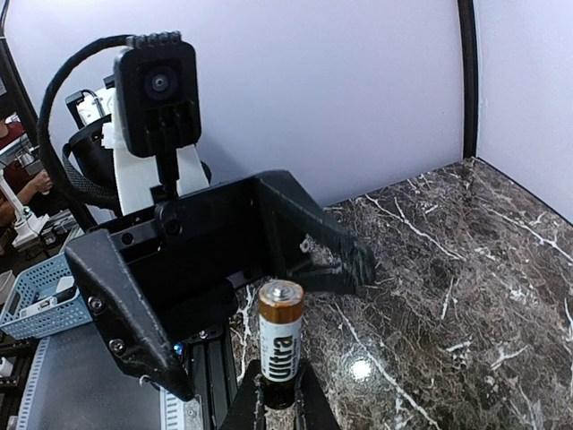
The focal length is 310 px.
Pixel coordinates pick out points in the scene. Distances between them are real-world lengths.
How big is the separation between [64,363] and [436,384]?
2.212 ft

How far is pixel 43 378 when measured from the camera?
17.72 inches

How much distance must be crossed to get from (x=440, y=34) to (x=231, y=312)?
76.8cm

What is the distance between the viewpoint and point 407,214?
608 millimetres

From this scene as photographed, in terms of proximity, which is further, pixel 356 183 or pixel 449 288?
pixel 356 183

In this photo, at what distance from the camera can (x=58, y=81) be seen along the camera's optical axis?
112 millimetres

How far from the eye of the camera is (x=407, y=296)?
0.451m

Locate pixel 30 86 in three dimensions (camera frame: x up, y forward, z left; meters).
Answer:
(0.264, 0.446, 0.505)

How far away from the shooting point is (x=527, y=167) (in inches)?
21.83

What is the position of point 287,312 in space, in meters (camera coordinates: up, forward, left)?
(-0.022, 0.068, -0.002)

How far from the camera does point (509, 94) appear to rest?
1.773 ft

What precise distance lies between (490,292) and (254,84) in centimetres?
56.8

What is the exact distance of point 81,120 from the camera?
1.134 ft

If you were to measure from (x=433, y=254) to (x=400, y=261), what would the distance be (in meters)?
0.064

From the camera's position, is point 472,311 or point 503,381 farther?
point 472,311

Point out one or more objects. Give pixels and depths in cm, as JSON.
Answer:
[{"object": "table", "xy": [448, 260], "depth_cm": 48.2}]

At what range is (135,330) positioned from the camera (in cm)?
7.7

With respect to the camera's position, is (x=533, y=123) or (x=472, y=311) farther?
(x=533, y=123)
